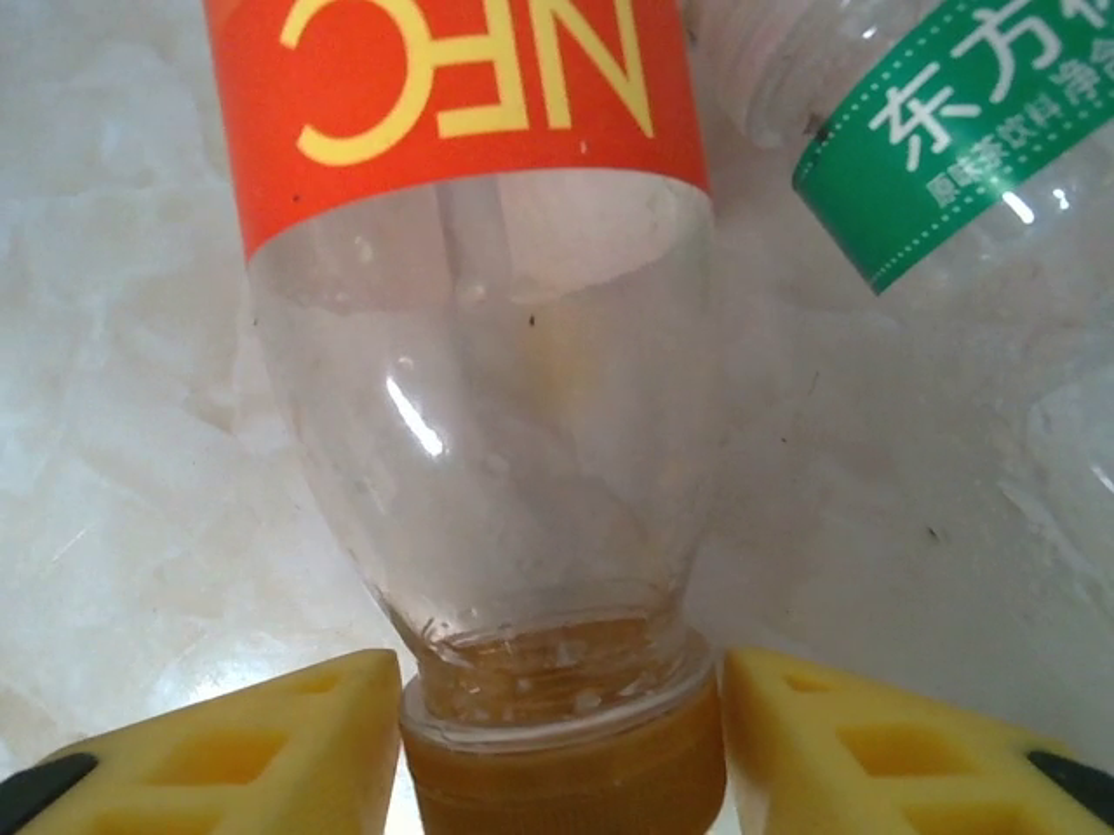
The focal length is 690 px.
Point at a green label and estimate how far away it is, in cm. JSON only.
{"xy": [975, 140], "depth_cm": 6.6}
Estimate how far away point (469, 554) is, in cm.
6.9
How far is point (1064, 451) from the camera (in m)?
0.10
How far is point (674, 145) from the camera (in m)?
0.07
